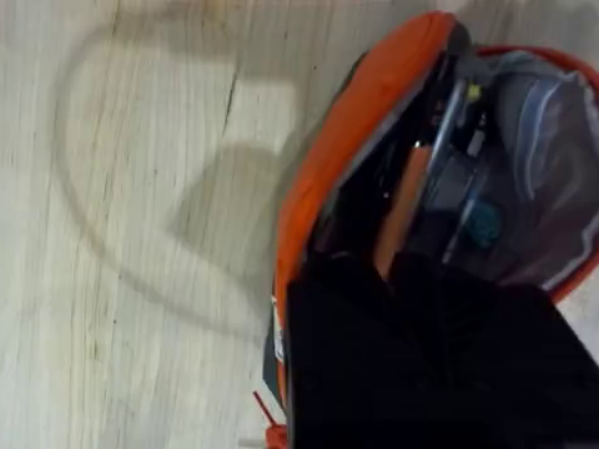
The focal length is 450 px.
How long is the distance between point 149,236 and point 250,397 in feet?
0.40

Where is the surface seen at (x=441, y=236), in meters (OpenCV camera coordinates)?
(0.071, 0.006, 0.233)

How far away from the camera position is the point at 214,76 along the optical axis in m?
0.24

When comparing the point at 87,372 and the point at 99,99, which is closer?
the point at 99,99

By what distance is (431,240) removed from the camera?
9.12 inches

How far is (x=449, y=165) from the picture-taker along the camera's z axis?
8.80 inches

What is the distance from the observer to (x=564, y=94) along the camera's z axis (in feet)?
0.67

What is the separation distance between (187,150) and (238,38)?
65mm

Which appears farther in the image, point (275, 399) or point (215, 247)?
point (275, 399)

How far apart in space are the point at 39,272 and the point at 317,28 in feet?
0.70

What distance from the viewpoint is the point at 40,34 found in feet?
0.76

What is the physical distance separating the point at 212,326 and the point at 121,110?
13.6 centimetres

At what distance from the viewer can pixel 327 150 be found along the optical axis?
0.19 meters

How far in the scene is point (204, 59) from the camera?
0.24 meters

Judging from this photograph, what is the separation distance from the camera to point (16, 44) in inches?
9.19

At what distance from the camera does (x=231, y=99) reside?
24.4cm

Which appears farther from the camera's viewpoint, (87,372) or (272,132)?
(87,372)

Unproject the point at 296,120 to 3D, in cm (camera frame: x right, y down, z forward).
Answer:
(-0.2, -5.7, 24.8)

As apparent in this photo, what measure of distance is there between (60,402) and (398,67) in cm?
28.3

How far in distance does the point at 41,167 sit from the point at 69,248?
49mm

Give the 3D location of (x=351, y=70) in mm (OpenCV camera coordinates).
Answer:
(27, -81, 243)
